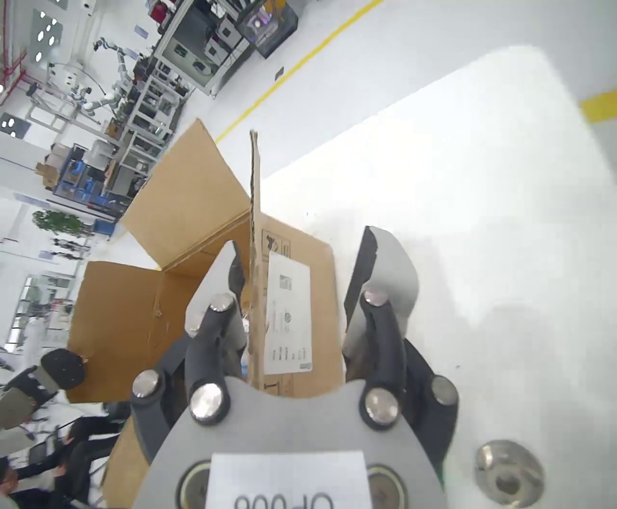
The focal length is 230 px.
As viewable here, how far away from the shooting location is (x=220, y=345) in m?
0.07

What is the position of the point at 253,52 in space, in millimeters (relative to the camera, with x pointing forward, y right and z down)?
(2735, -540, -2424)

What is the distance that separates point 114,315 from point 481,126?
2.055 feet

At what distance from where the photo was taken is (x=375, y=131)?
15.11 inches

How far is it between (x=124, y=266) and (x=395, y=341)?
506mm

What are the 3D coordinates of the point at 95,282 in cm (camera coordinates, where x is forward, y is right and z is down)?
(39.4, -35.5, 6.0)

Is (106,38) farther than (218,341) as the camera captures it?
Yes

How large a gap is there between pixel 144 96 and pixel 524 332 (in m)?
5.93

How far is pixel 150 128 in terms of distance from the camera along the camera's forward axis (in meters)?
4.54

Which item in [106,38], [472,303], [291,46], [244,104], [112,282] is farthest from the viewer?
[106,38]

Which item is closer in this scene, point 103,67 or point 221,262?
point 221,262

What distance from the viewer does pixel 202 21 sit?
2725mm

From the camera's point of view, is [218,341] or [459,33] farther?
[459,33]

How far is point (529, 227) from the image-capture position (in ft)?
0.71

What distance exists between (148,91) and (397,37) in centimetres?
505.4

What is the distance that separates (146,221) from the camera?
0.39m

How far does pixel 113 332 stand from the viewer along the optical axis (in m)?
0.38

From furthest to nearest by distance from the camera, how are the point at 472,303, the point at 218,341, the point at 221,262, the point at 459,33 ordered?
the point at 459,33, the point at 472,303, the point at 221,262, the point at 218,341

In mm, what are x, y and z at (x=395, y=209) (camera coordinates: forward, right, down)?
(326, 140, -54)

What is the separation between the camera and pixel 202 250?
0.37 metres

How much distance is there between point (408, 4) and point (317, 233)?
1766mm

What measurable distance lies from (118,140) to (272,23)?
4.08 m

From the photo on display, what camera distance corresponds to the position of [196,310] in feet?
0.29
